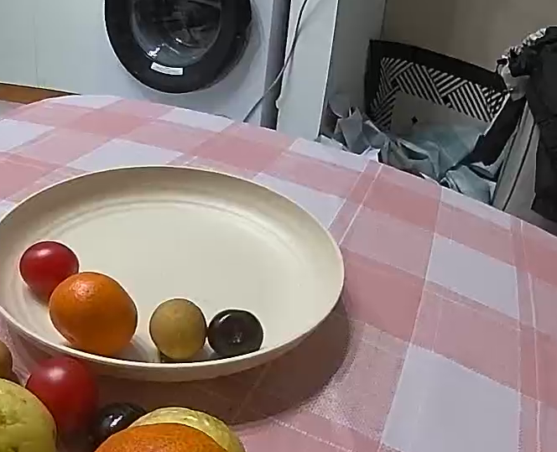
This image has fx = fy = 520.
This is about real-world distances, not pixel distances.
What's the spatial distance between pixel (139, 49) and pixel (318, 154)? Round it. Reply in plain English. The distance is about 122 centimetres.
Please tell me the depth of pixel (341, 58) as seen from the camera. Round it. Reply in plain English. About 151 centimetres from the camera.
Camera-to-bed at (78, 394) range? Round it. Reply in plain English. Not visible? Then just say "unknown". unknown
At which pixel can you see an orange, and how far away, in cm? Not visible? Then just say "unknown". (92, 313), 21 centimetres
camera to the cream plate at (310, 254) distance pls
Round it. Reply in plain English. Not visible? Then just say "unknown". 32 centimetres, roughly.
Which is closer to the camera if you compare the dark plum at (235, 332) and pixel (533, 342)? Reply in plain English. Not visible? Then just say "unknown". The dark plum at (235, 332) is closest.
